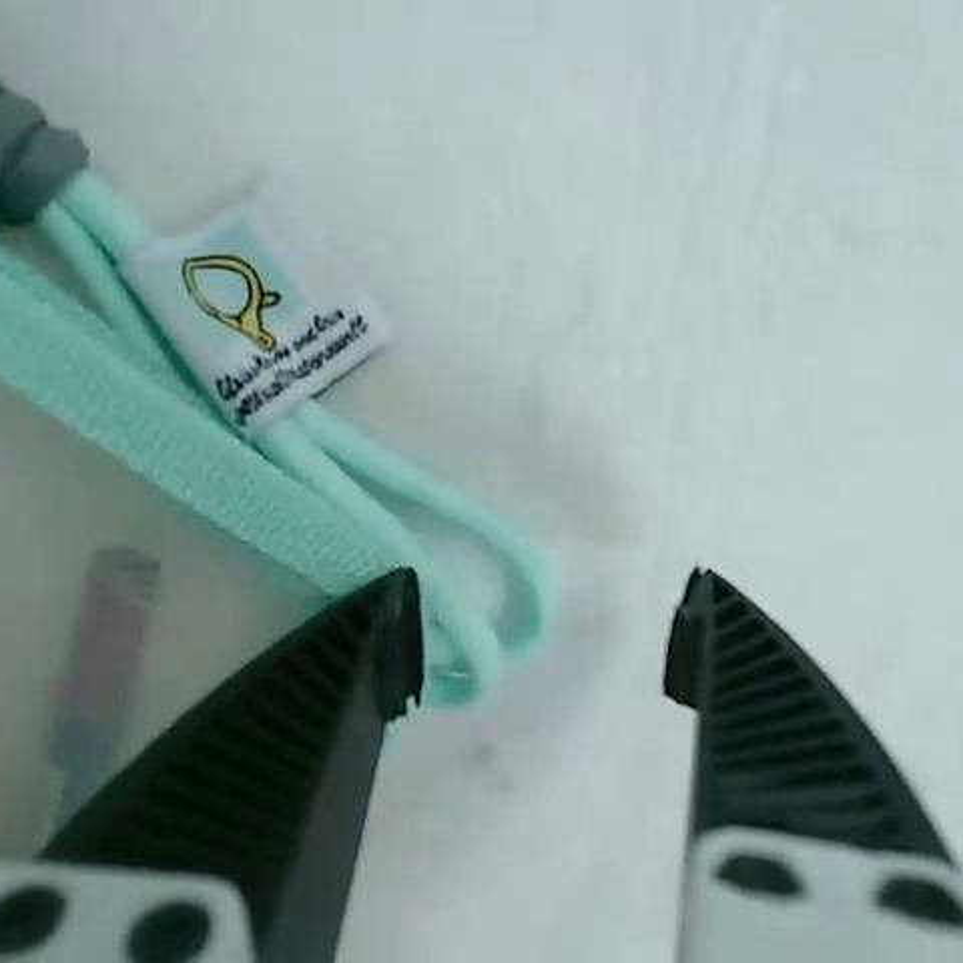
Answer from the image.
Q: I want to know how far the white tag at (267, 315) is from the camera. Roughly is fine.
A: 0.14 m.
Q: Teleop here, how wide is the white tag at (267, 315) so I can set the jaws? Roughly is fine.
A: 0.03 m.
